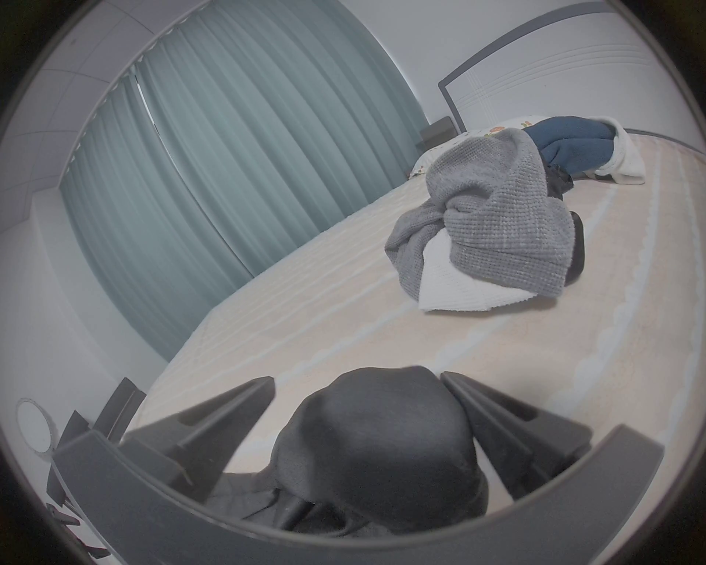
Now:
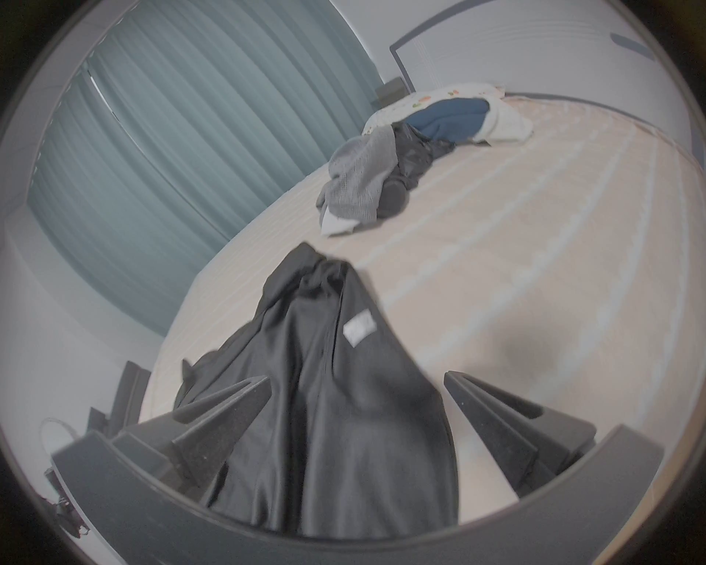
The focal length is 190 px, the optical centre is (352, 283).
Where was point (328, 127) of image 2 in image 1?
[372, 167]
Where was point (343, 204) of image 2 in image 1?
[514, 249]
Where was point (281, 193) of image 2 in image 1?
[318, 232]
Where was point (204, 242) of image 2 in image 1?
[227, 274]
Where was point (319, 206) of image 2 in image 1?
[392, 250]
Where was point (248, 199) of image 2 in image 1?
[278, 236]
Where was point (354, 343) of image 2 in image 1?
out of view
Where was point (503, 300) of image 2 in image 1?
out of view
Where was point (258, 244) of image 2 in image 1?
[284, 293]
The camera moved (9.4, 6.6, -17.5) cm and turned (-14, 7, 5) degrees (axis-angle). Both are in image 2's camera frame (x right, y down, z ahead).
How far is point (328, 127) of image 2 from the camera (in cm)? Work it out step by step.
Same point in image 1: (372, 167)
Lens distortion: too large to triangulate
Depth by eye: about 111.9 cm
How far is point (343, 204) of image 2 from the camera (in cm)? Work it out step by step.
Same point in image 1: (514, 249)
Lens distortion: too large to triangulate
Depth by eye: about 27.2 cm
